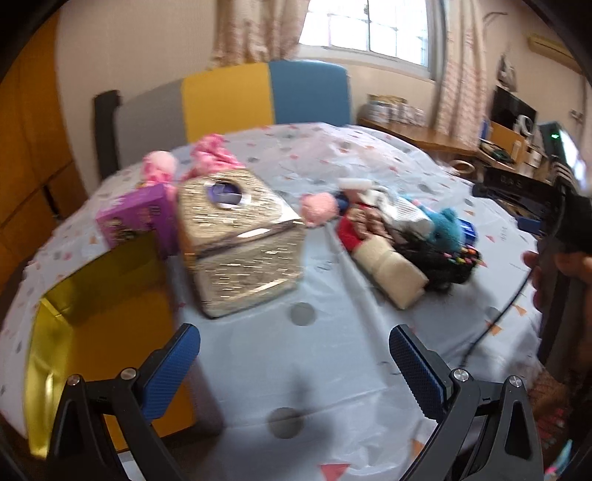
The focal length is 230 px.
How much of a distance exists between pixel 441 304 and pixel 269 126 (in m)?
0.866

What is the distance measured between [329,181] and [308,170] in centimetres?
7.9

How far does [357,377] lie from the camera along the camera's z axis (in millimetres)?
186

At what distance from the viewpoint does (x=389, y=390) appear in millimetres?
172

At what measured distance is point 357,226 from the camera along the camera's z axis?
303 millimetres

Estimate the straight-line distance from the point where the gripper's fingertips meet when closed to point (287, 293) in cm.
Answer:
13.7

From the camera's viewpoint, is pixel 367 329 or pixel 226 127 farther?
pixel 226 127

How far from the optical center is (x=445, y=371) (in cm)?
6.3

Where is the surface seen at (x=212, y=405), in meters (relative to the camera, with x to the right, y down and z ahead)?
(-0.075, 0.134, 0.167)

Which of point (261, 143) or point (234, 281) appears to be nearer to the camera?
point (234, 281)

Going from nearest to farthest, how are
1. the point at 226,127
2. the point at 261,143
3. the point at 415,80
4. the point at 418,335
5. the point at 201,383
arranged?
the point at 201,383 < the point at 418,335 < the point at 261,143 < the point at 226,127 < the point at 415,80

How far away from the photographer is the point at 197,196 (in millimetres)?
233

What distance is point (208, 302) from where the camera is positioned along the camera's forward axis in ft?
0.701

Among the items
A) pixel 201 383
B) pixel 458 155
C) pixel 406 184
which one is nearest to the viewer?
pixel 201 383

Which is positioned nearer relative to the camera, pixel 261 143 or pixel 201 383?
pixel 201 383

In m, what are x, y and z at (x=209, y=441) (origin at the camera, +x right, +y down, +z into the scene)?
(-0.074, 0.159, 0.140)

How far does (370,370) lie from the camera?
0.190m

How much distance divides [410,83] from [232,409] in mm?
1769

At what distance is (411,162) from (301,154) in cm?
36.0

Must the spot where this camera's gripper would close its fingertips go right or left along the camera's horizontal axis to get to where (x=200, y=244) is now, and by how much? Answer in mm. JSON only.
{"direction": "left", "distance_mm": 78}

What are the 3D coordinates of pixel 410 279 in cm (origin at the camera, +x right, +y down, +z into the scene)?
(13.4, 2.4, 23.6)

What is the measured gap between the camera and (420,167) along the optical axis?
592 mm

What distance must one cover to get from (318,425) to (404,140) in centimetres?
105.7

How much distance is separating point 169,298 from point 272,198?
181 mm

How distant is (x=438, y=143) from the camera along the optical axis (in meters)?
0.812

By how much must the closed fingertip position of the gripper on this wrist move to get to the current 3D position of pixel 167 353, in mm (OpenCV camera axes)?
(-52, 4, -53)

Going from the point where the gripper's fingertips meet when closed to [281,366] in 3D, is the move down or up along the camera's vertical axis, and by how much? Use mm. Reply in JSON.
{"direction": "down", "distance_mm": 68}
